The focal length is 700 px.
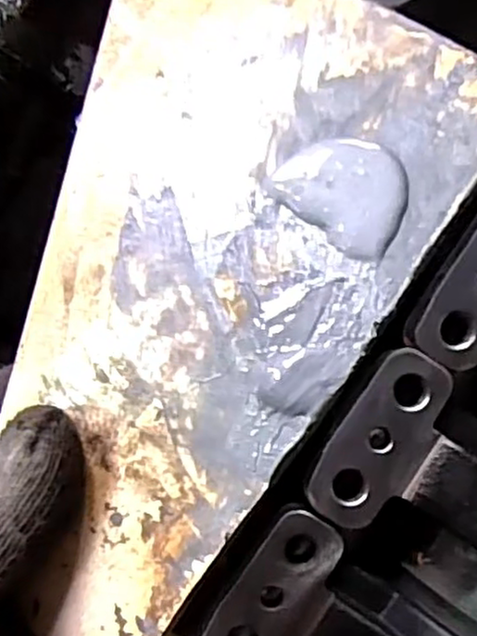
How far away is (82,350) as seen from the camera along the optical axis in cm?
19.4

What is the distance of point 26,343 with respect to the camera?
200mm

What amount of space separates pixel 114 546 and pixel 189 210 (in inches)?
3.62

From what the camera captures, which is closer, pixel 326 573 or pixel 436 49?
pixel 436 49

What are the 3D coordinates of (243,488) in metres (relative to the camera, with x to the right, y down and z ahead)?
(0.001, 0.043, 0.175)

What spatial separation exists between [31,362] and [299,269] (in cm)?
8.1

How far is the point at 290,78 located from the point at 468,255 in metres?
0.165

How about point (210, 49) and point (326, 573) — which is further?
point (326, 573)

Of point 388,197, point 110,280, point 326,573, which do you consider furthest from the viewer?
point 326,573

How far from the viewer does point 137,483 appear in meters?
0.184

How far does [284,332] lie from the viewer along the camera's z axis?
176 millimetres

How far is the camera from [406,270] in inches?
6.66

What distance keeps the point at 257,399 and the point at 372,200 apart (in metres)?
0.054

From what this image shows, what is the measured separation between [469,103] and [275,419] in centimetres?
8.4

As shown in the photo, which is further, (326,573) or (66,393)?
(326,573)

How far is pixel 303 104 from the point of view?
18.1cm

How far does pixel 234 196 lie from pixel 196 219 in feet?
0.037

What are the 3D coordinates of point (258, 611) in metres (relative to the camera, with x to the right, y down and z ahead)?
(0.010, 0.137, 0.315)

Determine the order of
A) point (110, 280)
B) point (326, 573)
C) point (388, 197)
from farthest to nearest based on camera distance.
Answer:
point (326, 573), point (110, 280), point (388, 197)

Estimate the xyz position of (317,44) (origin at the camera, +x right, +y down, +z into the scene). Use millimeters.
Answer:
(19, -65, 181)

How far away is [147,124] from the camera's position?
0.637ft

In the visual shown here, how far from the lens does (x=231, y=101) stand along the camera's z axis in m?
0.187

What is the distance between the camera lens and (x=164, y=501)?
0.181m
